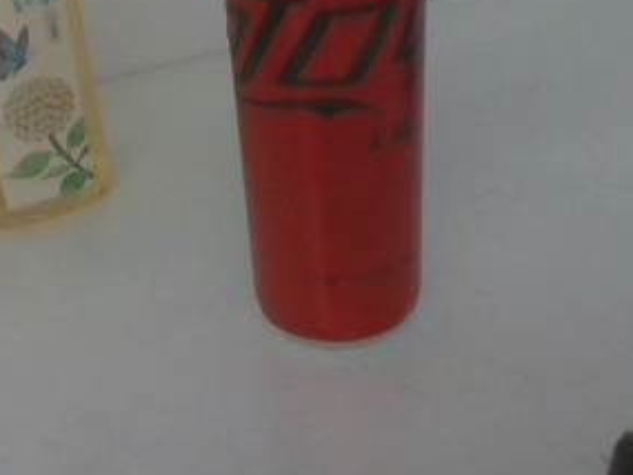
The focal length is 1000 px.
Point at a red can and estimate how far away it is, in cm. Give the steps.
Location: (325, 107)
Opposite edges: (236, 100), (423, 100)
Apparent size = 423 - 236 = 187 px
True size ≈ 5.4 cm
Depth = focal length × true size / apparent size = 1000 × 5.4 / 187 = 28.9 cm
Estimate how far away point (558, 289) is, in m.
0.360
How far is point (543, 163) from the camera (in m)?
0.439
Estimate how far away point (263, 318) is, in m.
0.357
